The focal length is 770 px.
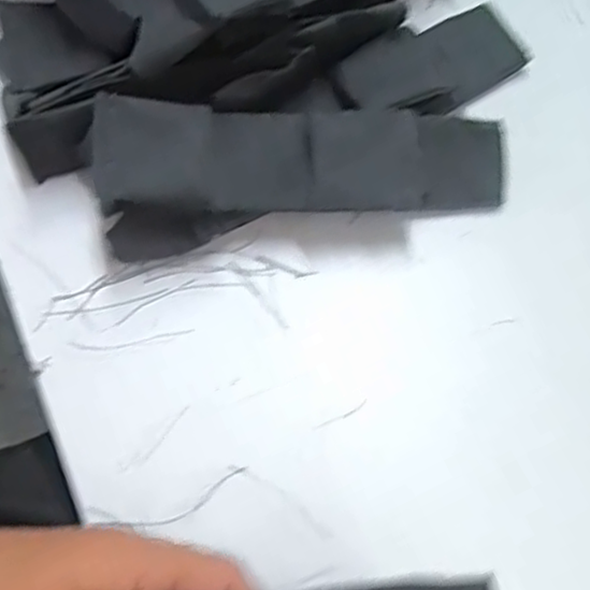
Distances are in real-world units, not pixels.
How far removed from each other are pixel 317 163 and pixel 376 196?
1.27 inches

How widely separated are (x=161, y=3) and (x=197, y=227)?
9.8 centimetres

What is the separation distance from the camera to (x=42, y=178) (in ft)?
1.262

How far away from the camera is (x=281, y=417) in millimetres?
356

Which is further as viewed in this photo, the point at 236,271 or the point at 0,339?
the point at 0,339

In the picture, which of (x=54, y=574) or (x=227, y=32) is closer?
(x=54, y=574)

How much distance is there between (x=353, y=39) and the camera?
1.241 feet

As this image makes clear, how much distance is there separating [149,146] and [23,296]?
0.099m

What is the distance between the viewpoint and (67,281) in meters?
0.369

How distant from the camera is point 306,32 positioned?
0.362 metres

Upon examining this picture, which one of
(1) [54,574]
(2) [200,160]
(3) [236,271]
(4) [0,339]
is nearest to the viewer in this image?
(1) [54,574]

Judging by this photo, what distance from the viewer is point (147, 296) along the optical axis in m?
0.369

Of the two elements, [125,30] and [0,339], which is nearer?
[125,30]

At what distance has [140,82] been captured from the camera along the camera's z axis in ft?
1.132

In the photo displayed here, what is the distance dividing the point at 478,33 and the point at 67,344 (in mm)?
266

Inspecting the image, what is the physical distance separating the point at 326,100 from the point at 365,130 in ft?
0.083

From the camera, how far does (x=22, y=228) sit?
383 millimetres

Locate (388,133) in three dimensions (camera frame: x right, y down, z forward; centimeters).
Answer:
(4.4, -7.5, 36.2)

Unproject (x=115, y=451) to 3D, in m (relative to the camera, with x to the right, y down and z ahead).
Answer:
(-0.082, 0.072, 0.346)

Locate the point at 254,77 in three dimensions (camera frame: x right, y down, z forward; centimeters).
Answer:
(-1.9, -10.1, 36.2)

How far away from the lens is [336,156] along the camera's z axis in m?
0.352

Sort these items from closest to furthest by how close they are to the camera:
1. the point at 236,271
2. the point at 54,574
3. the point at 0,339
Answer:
the point at 54,574, the point at 236,271, the point at 0,339

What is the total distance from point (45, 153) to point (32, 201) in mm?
32
